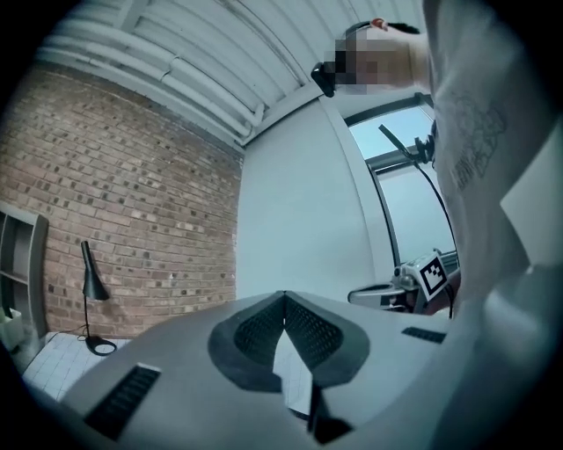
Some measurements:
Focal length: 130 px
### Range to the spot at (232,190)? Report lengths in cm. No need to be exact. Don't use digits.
One hundred thirty centimetres

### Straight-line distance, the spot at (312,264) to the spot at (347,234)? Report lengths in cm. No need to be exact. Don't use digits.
Twenty-six centimetres

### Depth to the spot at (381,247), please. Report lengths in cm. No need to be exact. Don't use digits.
Fifty-four centimetres

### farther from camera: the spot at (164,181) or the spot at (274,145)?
The spot at (274,145)

